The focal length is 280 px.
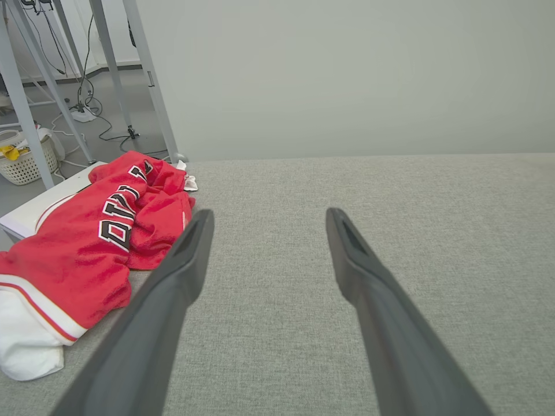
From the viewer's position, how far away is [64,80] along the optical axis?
200.0 centimetres

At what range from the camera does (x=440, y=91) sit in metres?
0.549

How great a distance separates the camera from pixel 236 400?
189 mm

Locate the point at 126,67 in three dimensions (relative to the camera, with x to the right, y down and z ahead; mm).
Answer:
(-1330, -1244, 2345)

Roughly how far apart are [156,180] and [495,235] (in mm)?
374

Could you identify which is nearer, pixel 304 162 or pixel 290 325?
pixel 290 325

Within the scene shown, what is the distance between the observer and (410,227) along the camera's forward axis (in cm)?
29.8

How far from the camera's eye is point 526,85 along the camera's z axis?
20.81 inches

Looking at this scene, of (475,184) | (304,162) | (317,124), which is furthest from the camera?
(317,124)

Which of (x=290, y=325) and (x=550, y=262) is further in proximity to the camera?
(x=550, y=262)

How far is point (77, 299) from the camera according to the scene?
0.221m

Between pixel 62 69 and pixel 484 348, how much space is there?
8.697 ft

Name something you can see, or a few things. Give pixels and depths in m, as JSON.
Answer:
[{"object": "garment", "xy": [85, 248], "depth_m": 0.238}, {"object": "basket", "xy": [19, 162], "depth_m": 0.961}]

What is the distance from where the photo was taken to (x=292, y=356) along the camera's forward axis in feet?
0.683

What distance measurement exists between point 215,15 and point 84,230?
0.455m

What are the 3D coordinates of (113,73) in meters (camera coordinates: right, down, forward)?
(-0.736, -0.606, 1.187)

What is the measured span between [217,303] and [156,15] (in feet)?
1.795

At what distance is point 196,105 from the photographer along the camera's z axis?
0.612 m
